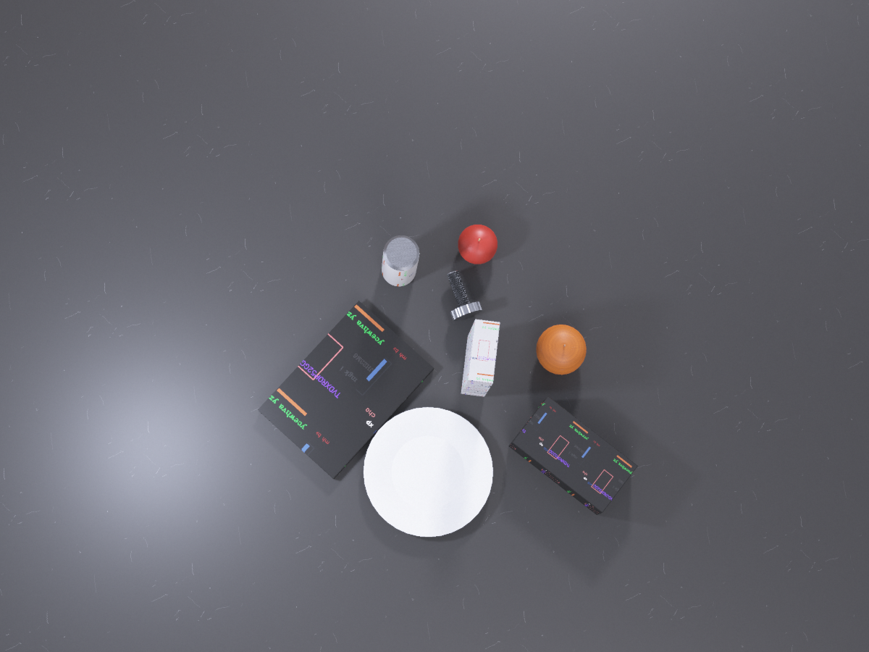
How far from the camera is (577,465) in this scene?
255.6cm

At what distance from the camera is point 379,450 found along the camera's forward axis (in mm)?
2594

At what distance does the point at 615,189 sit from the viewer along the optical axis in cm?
269.0

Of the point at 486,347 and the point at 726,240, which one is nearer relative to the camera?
the point at 486,347

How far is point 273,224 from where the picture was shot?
2655 mm

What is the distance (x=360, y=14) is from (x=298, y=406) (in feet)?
2.06

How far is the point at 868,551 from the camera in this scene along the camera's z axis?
103.12 inches

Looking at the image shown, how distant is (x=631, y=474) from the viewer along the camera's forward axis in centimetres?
255.8

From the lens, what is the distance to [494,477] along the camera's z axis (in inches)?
102.73

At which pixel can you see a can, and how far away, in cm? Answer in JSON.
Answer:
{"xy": [400, 260], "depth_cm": 251.9}

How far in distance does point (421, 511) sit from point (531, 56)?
0.73 m

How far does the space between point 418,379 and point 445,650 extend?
0.41m

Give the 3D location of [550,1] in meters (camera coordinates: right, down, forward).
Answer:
(0.184, -0.513, 2.734)

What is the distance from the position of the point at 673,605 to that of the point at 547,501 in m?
0.24

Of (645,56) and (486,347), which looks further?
(645,56)

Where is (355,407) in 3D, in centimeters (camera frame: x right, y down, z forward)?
(-11.8, 12.3, 259.9)

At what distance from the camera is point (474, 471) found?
102.32 inches

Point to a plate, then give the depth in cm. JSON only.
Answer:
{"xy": [428, 471], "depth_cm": 260.2}
